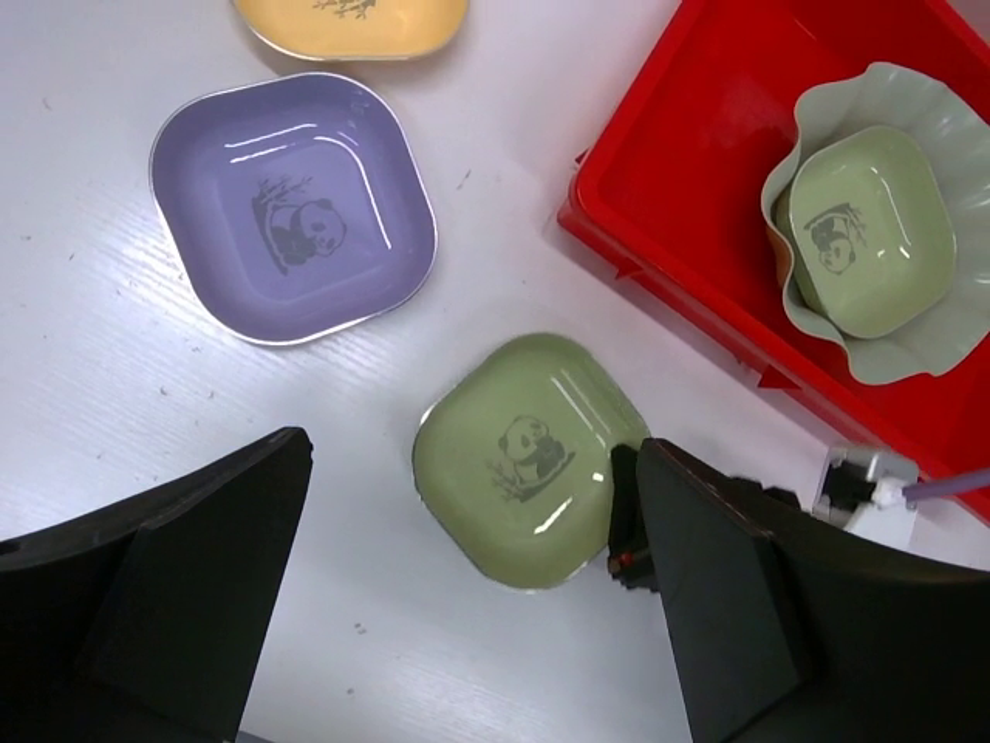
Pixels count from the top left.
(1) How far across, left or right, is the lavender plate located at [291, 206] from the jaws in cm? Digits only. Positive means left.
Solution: 12.1
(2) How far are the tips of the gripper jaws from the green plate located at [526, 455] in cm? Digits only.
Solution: 26.7
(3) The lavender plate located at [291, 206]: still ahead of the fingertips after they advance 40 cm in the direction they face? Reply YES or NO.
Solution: NO
